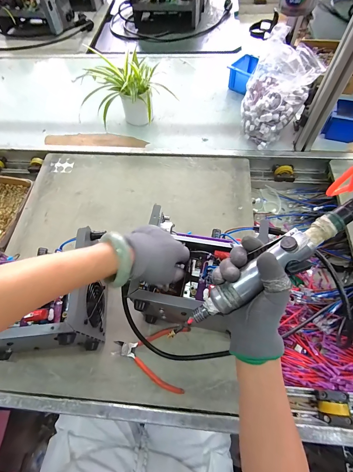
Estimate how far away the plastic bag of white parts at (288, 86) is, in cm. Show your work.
Edges: (303, 44), (244, 134)
Physical size across the view ~ 28.7 cm
Size in the image = sqrt((303 - 244)**2 + (134 - 44)**2) = 108 px
Focal length ~ 250 px
Distance from the camera = focal length * physical size / size in the image = 250 * 28.7 / 108 = 66.4 cm
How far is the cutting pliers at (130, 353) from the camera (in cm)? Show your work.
Edges: (114, 341), (183, 393)
Physical size across the view ~ 16.3 cm
Size in the image = sqrt((183 - 114)**2 + (393 - 341)**2) = 86 px
Distance from the camera = focal length * physical size / size in the image = 250 * 16.3 / 86 = 47.4 cm
